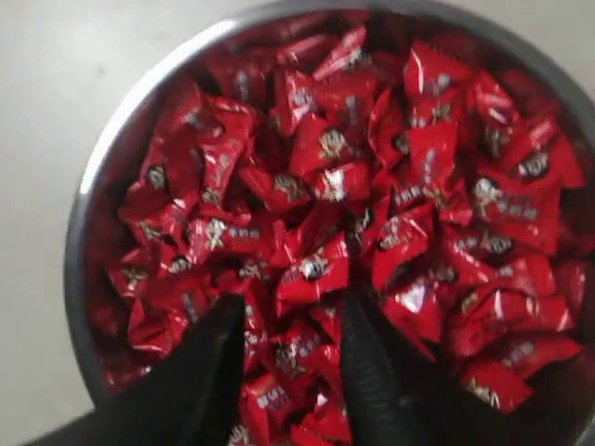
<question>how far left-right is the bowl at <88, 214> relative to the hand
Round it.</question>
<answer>Left: 9 centimetres</answer>
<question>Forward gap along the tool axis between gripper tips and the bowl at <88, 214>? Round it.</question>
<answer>10 centimetres</answer>
